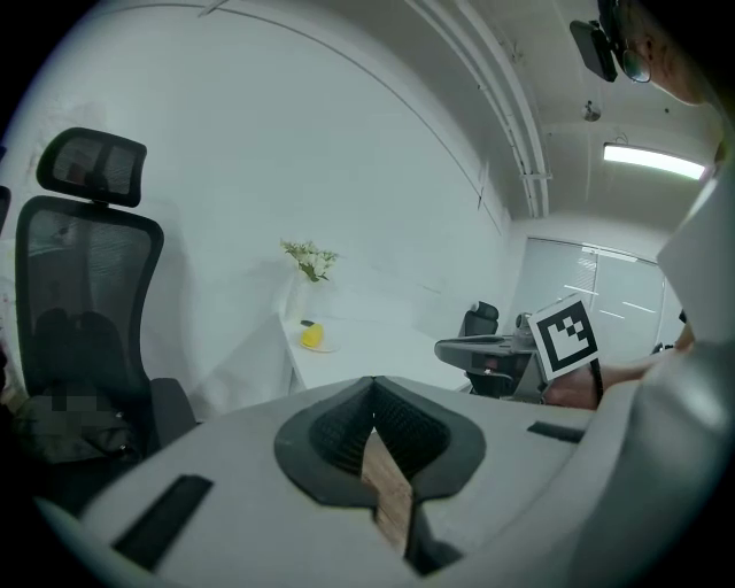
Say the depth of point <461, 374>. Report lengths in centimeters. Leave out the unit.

61.1

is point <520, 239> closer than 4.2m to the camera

Yes.

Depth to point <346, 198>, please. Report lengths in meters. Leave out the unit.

0.791

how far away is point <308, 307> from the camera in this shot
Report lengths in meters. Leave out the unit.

0.811

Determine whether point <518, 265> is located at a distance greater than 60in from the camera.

Yes.

